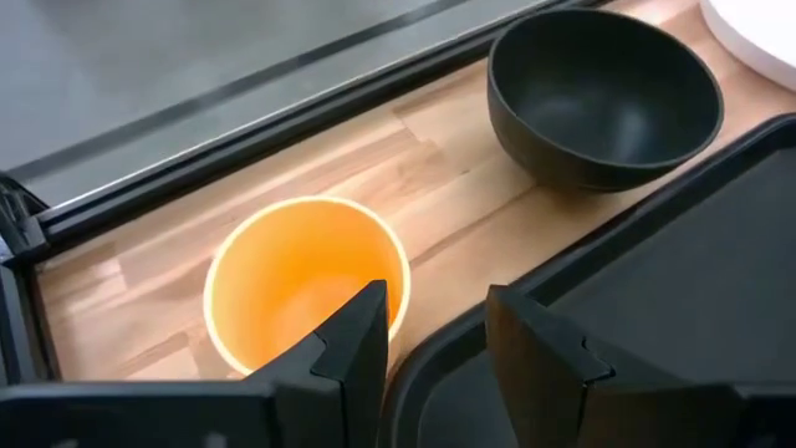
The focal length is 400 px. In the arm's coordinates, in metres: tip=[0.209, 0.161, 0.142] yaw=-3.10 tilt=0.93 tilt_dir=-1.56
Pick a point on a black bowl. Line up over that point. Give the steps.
Black bowl: pixel (606, 112)
Spot straight below the gripper: (409, 398)
Offset right in the picture ≈ 0.165 m
Offset up in the picture ≈ 0.220 m
Picture right, in the arm's axes = (cos(yaw), sin(yaw)) = (cos(-3.10), sin(-3.10)) = (-0.999, -0.042)
Picture up, in the arm's axes = (-sin(yaw), cos(yaw)) = (0.042, -0.999)
Move = offset right × picture right + offset up × picture up = 0.165 × (-0.999, -0.042) + 0.220 × (0.042, -0.999) = (-0.156, -0.227) m
Goal = tip + move = (0.209, 0.161) + (-0.156, -0.227) = (0.053, -0.066) m
Length of the move = √((-0.156)² + (-0.227)²) = 0.275 m
Lined up before moving (within 0.02 m)? 0.275 ≥ 0.02, so no
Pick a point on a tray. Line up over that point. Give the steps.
Tray: pixel (648, 273)
Spot straight below the gripper: (409, 398)
Offset right in the picture ≈ 0.177 m
Offset up in the picture ≈ 0.090 m
Picture right, in the arm's axes = (cos(yaw), sin(yaw)) = (cos(-3.10), sin(-3.10)) = (-0.999, -0.042)
Picture up, in the arm's axes = (-sin(yaw), cos(yaw)) = (0.042, -0.999)
Move = offset right × picture right + offset up × picture up = 0.177 × (-0.999, -0.042) + 0.090 × (0.042, -0.999) = (-0.173, -0.097) m
Goal = tip + move = (0.209, 0.161) + (-0.173, -0.097) = (0.036, 0.064) m
Length of the move = √((-0.173)² + (-0.097)²) = 0.198 m
Lined up before moving (within 0.02 m)? 0.198 ≥ 0.02, so no
